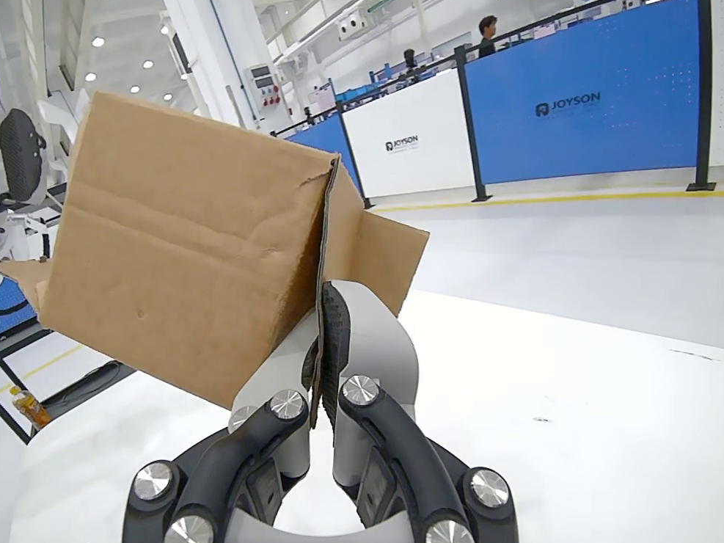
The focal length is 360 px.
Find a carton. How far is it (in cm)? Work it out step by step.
Position in the image: (203, 235)
Opposite edges: (157, 378), (264, 135)
Size in the image = √((264 - 157)² + (378 - 135)²) = 266 px
True size ≈ 8.5 cm
Distance from the camera = focal length · true size / size in the image = 360 · 8.5 / 266 = 11.5 cm
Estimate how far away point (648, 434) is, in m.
0.242
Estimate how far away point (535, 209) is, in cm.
244.6
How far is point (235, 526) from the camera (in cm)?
6.3
